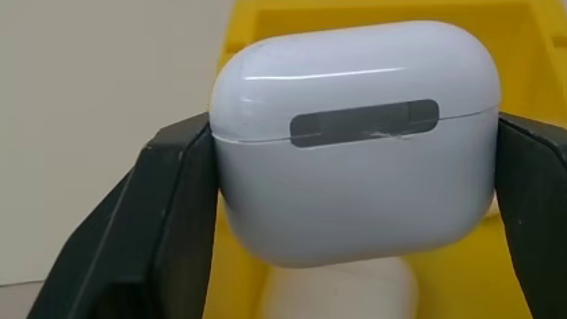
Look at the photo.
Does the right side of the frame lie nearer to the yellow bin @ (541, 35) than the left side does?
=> yes
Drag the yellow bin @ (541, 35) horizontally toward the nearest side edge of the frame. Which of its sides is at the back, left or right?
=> left
